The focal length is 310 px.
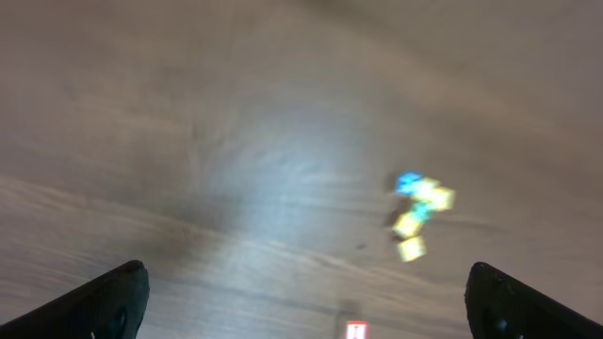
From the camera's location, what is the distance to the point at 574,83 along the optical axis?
57.6 centimetres

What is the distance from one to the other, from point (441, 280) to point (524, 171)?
0.27 metres

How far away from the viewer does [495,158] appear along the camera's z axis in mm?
554

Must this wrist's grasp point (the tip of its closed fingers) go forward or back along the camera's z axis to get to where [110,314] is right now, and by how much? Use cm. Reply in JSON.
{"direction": "back", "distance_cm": 1.8}

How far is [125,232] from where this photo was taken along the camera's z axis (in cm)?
38.3

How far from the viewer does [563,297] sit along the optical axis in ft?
1.87

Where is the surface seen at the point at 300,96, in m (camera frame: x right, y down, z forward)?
(-0.004, -0.112, 0.462)

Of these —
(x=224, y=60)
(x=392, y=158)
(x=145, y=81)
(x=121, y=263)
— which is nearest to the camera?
(x=121, y=263)

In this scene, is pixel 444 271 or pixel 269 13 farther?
pixel 444 271

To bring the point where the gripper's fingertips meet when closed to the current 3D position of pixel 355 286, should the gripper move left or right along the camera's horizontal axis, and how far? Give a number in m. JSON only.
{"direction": "right", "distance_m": 0.081}

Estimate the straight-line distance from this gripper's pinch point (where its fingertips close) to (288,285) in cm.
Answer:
36.3

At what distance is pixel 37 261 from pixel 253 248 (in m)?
0.25

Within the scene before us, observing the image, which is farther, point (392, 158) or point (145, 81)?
point (392, 158)

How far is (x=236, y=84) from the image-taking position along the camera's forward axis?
437 millimetres

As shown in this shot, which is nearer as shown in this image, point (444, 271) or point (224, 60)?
point (224, 60)

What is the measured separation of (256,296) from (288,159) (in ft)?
0.64

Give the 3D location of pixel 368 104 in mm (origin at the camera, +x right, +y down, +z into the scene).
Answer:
(106, -107, 493)

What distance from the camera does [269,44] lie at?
456mm

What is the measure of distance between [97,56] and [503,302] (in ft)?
1.58

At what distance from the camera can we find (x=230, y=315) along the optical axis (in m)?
0.41

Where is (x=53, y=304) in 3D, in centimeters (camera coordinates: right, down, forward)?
(-5.4, 2.9, 6.5)

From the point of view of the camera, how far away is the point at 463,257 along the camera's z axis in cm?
51.7

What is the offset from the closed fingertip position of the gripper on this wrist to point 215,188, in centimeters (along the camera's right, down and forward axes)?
(-11.8, -0.9, 32.2)

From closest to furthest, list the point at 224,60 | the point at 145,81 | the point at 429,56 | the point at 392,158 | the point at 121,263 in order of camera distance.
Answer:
the point at 121,263
the point at 145,81
the point at 224,60
the point at 392,158
the point at 429,56

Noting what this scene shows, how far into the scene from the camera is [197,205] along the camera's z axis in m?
0.41

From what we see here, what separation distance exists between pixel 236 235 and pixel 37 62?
326mm

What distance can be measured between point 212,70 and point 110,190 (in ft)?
0.68
